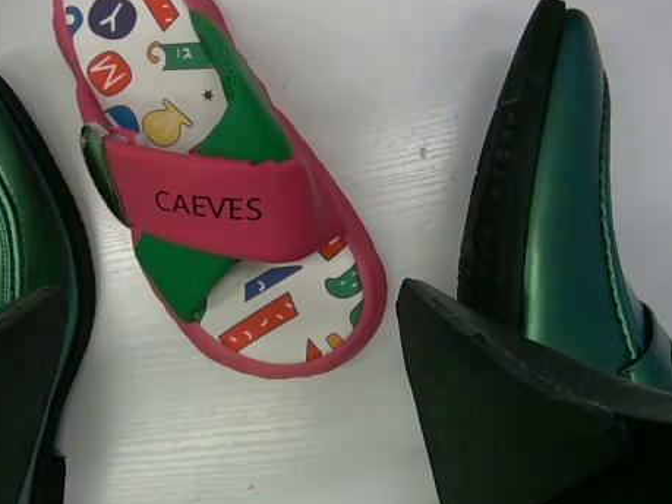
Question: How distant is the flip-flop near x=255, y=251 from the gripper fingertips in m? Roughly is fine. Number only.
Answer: 0.09

